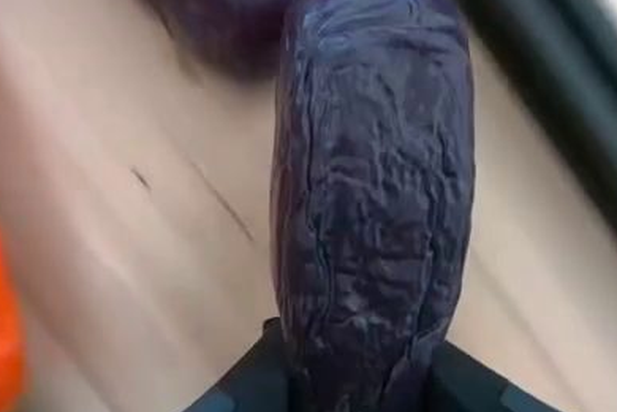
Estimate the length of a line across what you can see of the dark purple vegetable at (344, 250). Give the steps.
Physical size ≈ 2.8 cm
Opposite edges: (274, 250), (465, 250)
Size in pixels = 465 - 274 = 191 px
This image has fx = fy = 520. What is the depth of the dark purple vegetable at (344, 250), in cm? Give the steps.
Distance from the camera = focal length × physical size / size in pixels = 520 × 2.8 / 191 = 7.6 cm
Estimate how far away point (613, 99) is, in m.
0.131
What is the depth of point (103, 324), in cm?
12.9
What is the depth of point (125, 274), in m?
0.129
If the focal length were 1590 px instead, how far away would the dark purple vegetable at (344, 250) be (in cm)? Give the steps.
Distance from the camera = focal length × physical size / size in pixels = 1590 × 2.8 / 191 = 23.3 cm
